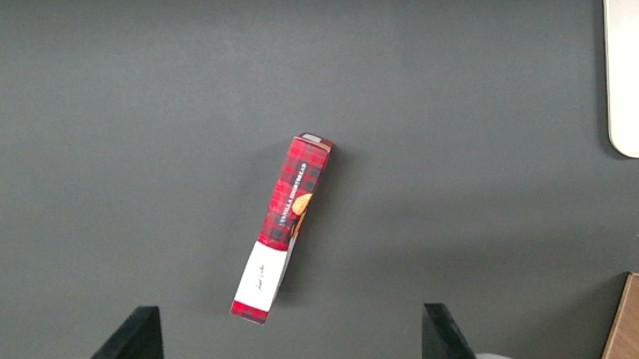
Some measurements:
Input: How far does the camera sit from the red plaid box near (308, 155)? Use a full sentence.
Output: Relative to the camera, the red plaid box near (308, 155) sits at a depth of 477 mm.
